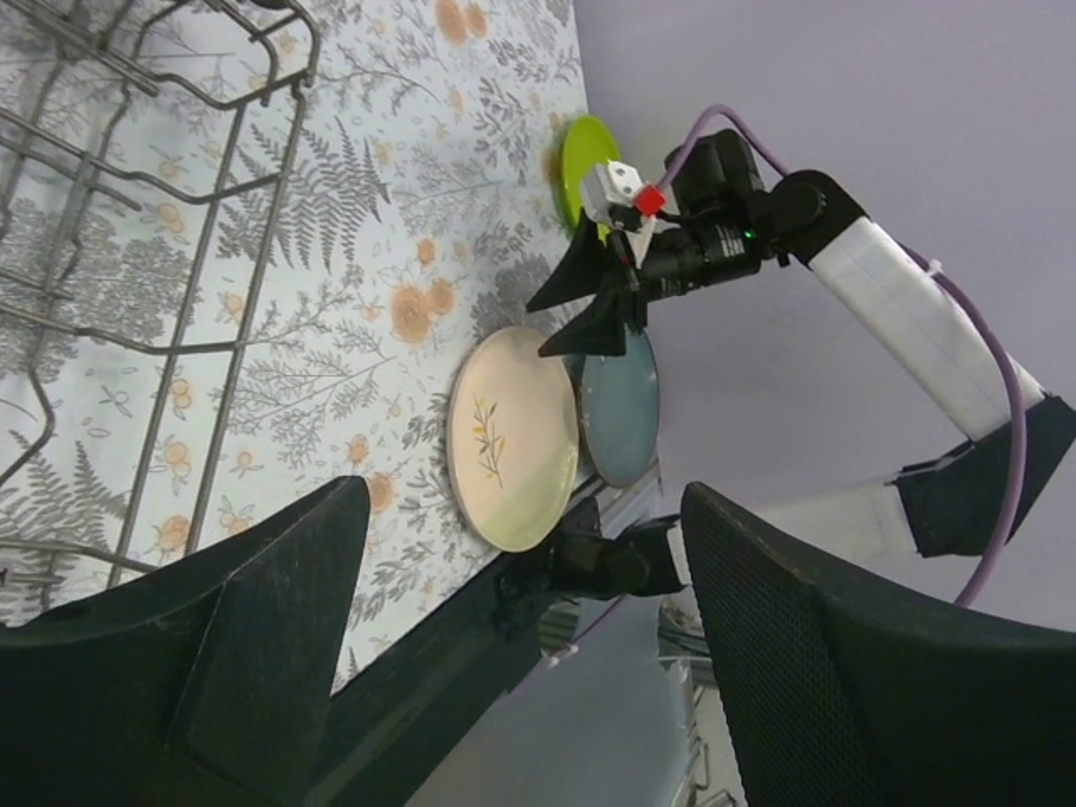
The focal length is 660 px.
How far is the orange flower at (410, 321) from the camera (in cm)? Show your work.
Physical size ≈ 4.6 cm
Edges: (410, 284), (410, 343)
Apparent size = 343 - 284 = 59 px
Depth = focal length * physical size / apparent size = 660 * 4.6 / 59 = 51.5 cm
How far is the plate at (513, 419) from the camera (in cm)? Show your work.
Physical size ≈ 20.9 cm
Edges: (512, 328), (512, 550)
Apparent size = 550 - 328 = 222 px
Depth = focal length * physical size / apparent size = 660 * 20.9 / 222 = 62.1 cm
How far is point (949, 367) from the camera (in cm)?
47.0
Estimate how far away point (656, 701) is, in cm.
92.8
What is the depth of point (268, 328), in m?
0.412
